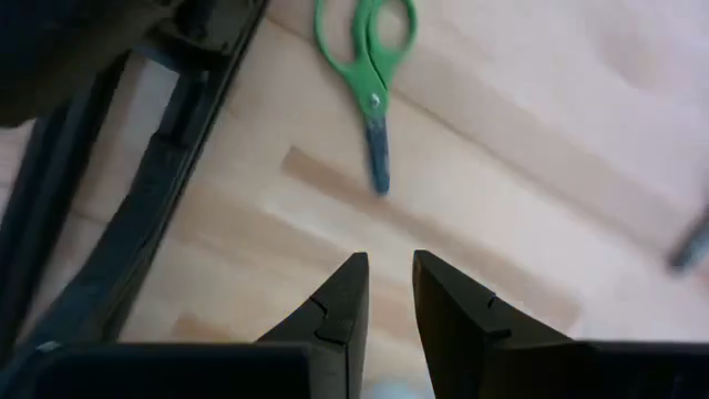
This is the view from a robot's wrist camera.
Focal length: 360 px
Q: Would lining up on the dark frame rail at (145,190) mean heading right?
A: no
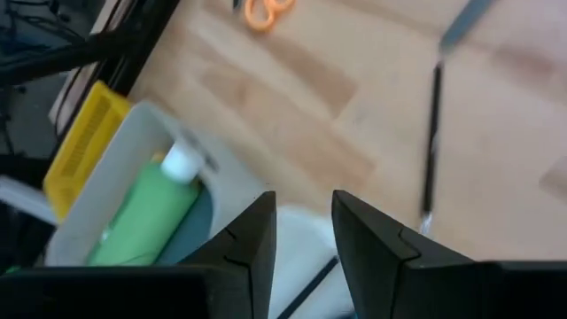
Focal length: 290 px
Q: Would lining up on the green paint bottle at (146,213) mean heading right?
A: no
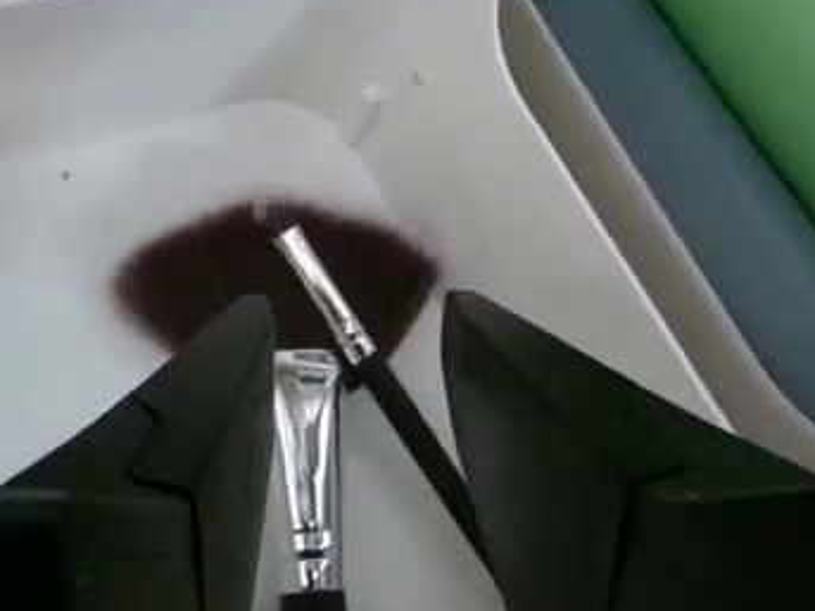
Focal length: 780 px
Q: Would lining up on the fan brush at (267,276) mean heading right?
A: no
